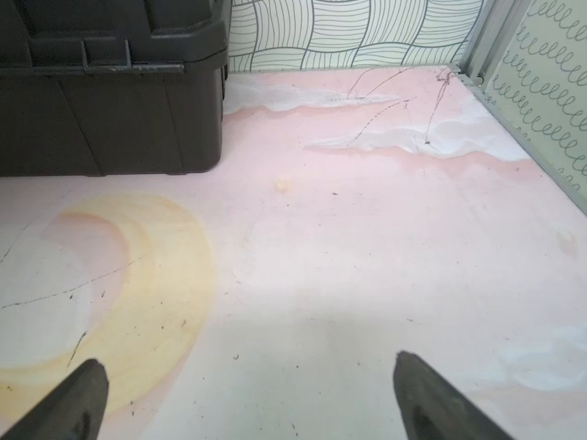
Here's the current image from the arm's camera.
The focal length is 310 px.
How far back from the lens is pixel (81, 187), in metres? Around 0.235 metres.
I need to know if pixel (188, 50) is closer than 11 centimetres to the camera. Nope.
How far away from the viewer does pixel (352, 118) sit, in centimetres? Around 32.0 centimetres.
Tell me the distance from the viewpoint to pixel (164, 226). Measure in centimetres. Around 21.9 centimetres.
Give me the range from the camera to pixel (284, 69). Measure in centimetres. Around 40.9 centimetres.
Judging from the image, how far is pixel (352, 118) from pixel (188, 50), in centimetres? Around 19.4 centimetres.
